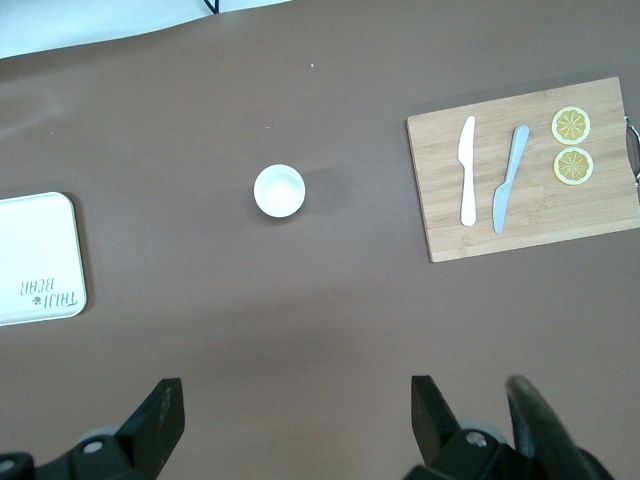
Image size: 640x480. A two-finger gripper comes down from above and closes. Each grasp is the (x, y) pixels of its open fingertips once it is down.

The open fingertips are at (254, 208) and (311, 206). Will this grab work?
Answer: Yes

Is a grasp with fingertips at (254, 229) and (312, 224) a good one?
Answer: No

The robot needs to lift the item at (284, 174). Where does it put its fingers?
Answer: [[269, 218], [299, 169]]

